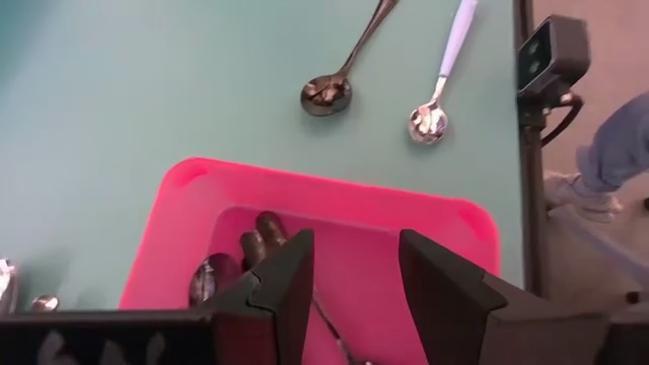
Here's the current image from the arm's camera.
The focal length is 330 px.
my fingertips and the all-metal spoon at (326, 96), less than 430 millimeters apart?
yep
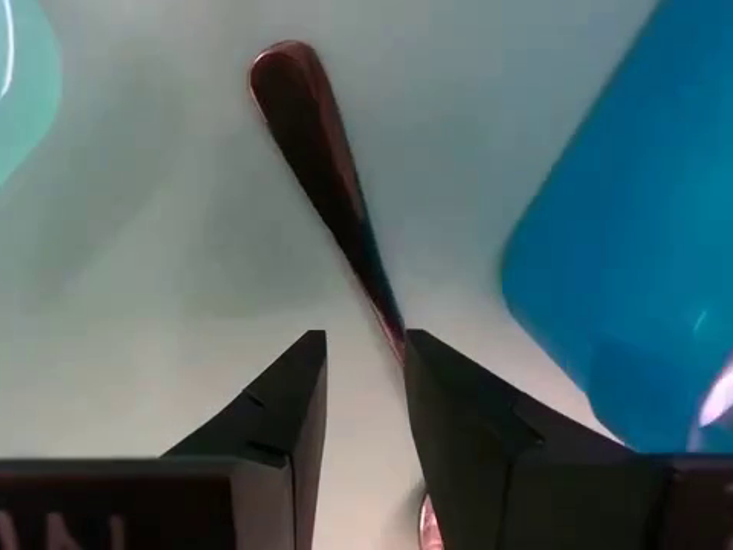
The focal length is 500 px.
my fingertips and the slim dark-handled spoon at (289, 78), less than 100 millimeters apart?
yep
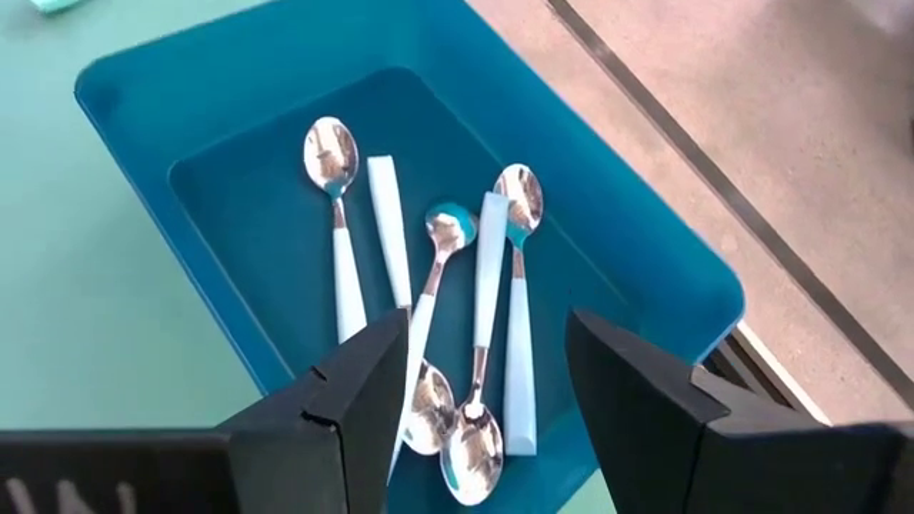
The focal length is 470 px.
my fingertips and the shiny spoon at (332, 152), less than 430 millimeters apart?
yep
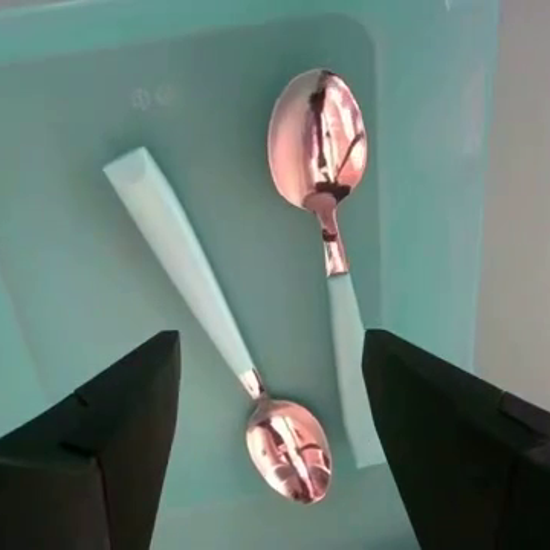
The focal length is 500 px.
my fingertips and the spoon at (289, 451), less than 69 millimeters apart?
nope
